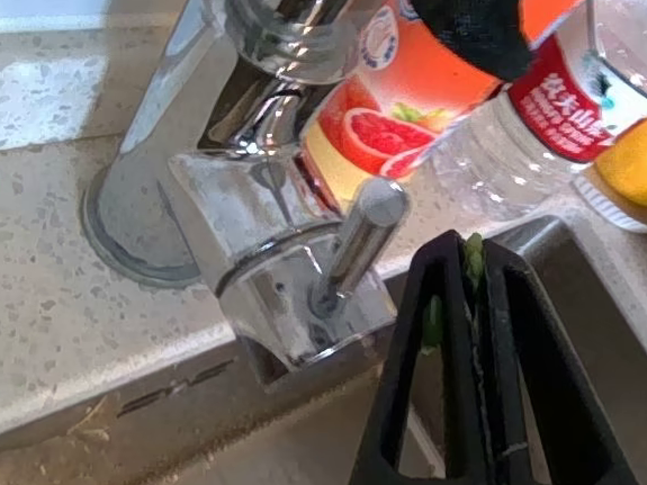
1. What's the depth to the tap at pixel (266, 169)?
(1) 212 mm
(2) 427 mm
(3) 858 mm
(1)
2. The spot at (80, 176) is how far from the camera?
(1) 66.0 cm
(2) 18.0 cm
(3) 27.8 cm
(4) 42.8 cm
(3)
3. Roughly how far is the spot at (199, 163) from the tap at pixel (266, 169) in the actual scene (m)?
0.018 m
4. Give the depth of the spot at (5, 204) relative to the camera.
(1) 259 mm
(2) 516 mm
(1)
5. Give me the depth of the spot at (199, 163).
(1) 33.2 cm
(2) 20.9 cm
(2)
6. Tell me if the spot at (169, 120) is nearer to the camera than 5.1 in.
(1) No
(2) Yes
(1)
